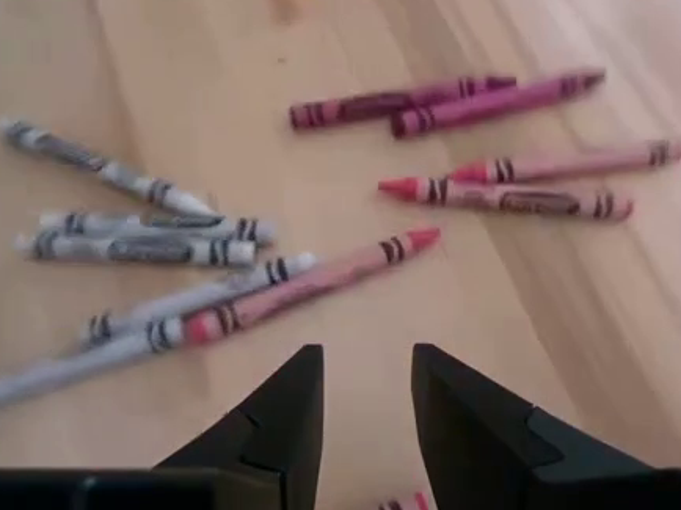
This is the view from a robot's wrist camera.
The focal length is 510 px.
[request] To slide the pink crayon at pixel (x=601, y=206) toward the pink-red crayon at pixel (x=416, y=121), which way do I push it, right or left, from the camera's view?
[reply] Left.
[request] Suppose the pink crayon at pixel (x=601, y=206) is moved to where the pink-red crayon at pixel (x=416, y=121) now sits. Which way does it go in the image, left or right?
[reply] Left.
